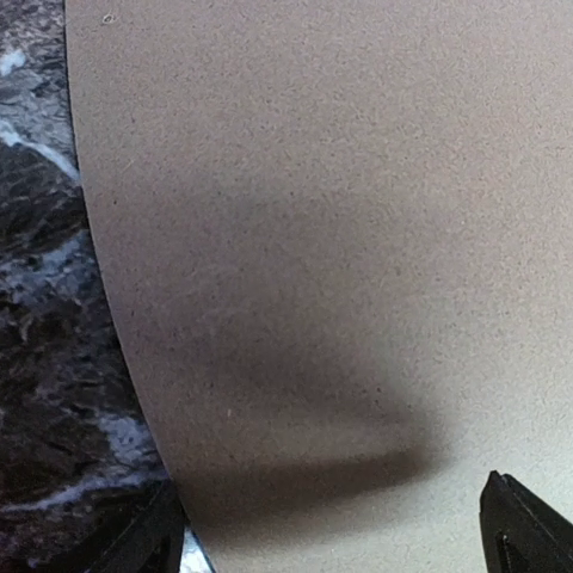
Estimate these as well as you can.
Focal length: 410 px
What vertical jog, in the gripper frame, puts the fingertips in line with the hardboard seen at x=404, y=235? It's 0.056 metres up in the gripper's frame.
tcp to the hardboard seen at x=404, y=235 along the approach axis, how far 0.041 metres in the pointing direction.
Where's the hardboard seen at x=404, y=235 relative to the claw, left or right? Right, I think.
